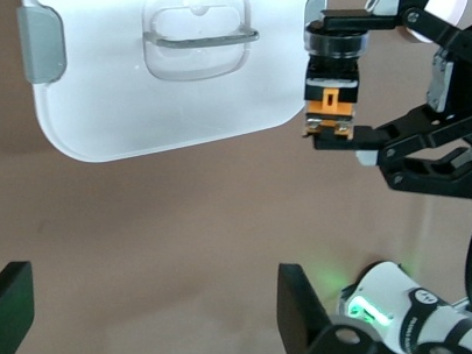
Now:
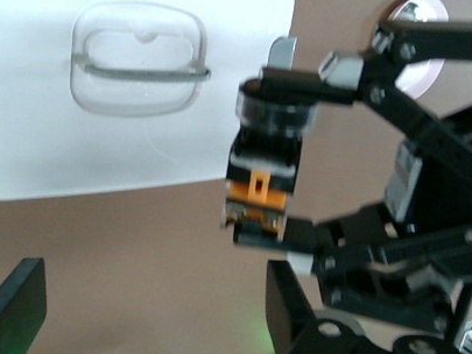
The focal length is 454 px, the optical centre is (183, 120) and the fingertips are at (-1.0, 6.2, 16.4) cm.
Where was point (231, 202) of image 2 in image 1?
[310, 116]
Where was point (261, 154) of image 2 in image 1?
[329, 75]
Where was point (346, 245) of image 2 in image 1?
[401, 137]
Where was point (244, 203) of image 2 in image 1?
[320, 115]
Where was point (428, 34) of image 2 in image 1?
out of view
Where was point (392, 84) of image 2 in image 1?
[423, 8]
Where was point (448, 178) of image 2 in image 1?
out of view
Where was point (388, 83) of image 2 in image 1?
[420, 7]
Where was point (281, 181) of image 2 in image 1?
[347, 93]
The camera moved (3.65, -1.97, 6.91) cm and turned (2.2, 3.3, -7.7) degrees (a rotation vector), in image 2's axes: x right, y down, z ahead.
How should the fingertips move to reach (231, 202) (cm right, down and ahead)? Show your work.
Same point in image 1: (310, 116)
Lens distortion: small
With the camera's turn undone = (310, 116) rotated by (-2.2, -3.3, 7.7) degrees = (281, 148)
Disparity in y = 148 - 202 = -54 px
Pixels from centre = 148 - 120 = 28 px
Depth = (focal length · move down - pixels from centre · move ahead) / disparity = (454 · (-1.97) - 28 · 6.91) / (-54) = (-894.38 - 193.48) / (-54) = -1087.86 / (-54) = 20.1 cm
Right of the camera = (x - centre x) · depth / focal length = (231 - 183) · 20.1 / 454 = 2.1 cm
Down from the camera = (y - centre y) · depth / focal length = (202 - 120) · 20.1 / 454 = 3.6 cm
From the fingertips = (right, down, depth) - fingertips = (2.1, 3.6, 20.1) - (-1.0, 6.2, 16.4) = (3.1, -2.6, 3.7) cm
Between the fingers? no
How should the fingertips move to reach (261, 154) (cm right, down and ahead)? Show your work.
Same point in image 1: (329, 75)
Lens distortion: small
With the camera's turn undone = (329, 75) rotated by (-2.2, -3.3, 7.7) degrees = (304, 111)
Disparity in x = 304 - 261 = 43 px
Pixels from centre = 304 - 183 = 121 px
Depth = (focal length · move right - pixels from centre · move ahead) / disparity = (454 · 3.65 - 121 · 6.91) / 43 = (1657.1 - 836.11) / 43 = 820.99 / 43 = 19.1 cm
Right of the camera = (x - centre x) · depth / focal length = (261 - 183) · 19.1 / 454 = 3.3 cm
Down from the camera = (y - centre y) · depth / focal length = (154 - 120) · 19.1 / 454 = 1.4 cm
From the fingertips = (right, down, depth) - fingertips = (3.3, 1.4, 19.1) - (-1.0, 6.2, 16.4) = (4.3, -4.8, 2.7) cm
Between the fingers? no
